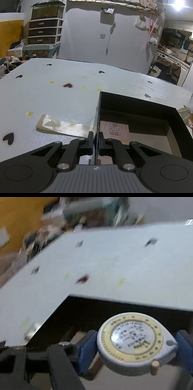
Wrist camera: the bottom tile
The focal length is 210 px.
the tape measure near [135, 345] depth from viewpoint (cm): 11.3
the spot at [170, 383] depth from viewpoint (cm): 22.6
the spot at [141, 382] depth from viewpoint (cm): 24.2
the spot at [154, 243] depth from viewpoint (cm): 50.7
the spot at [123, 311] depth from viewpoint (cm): 27.8
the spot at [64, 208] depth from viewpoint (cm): 128.9
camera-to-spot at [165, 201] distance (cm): 119.6
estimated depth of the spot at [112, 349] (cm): 11.3
